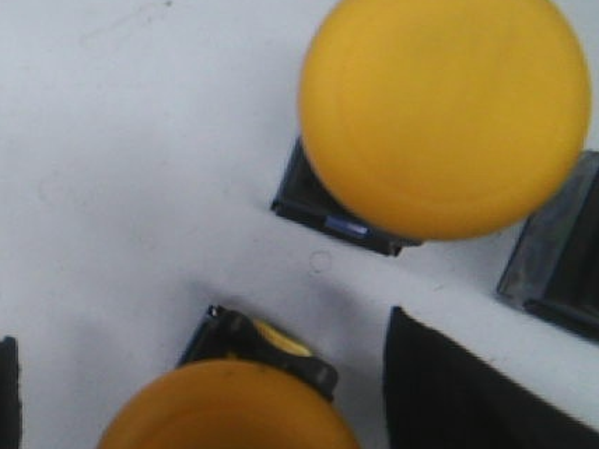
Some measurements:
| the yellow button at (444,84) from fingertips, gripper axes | Right 3 centimetres / up 6 centimetres / back 1 centimetre. |
